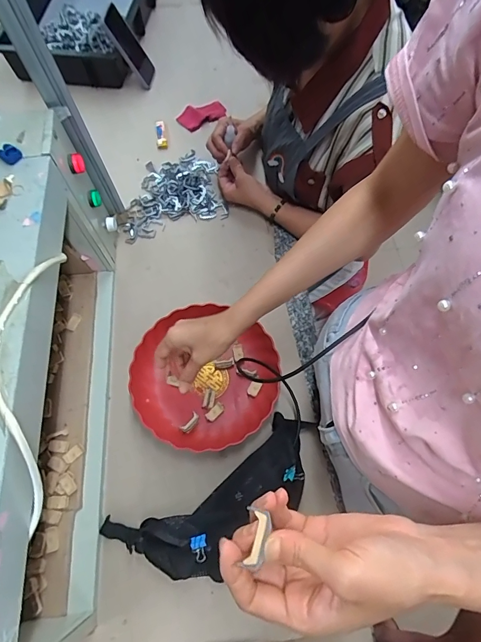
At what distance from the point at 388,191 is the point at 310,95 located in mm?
345

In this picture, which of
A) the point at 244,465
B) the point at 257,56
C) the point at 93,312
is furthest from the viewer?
the point at 93,312

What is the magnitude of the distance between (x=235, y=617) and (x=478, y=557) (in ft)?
1.441

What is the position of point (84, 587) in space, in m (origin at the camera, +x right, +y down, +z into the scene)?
(-0.227, 0.386, 0.551)

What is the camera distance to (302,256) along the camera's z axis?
438 millimetres

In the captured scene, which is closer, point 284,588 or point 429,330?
point 284,588

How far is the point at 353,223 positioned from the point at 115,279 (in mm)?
508

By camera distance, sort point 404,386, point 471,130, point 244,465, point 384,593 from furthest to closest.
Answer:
1. point 244,465
2. point 404,386
3. point 471,130
4. point 384,593

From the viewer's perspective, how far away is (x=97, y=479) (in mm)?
605

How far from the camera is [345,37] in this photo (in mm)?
548

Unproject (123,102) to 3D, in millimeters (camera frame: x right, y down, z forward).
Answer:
(-299, -559, 970)

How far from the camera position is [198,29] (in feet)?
3.493

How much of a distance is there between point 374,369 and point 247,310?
0.163 meters

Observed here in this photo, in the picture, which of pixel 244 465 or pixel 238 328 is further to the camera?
pixel 244 465

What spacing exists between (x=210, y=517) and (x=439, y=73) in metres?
0.533

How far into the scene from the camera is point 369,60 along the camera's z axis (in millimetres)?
555

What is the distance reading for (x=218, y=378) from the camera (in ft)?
2.199

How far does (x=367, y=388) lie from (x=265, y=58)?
1.483ft

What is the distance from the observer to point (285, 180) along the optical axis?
737 mm

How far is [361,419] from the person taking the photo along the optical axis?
37.0 cm

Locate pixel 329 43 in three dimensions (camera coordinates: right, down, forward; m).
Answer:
(0.126, -0.395, 0.540)

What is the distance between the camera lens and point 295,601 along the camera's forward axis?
0.234 metres

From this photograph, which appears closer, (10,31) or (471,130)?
(471,130)
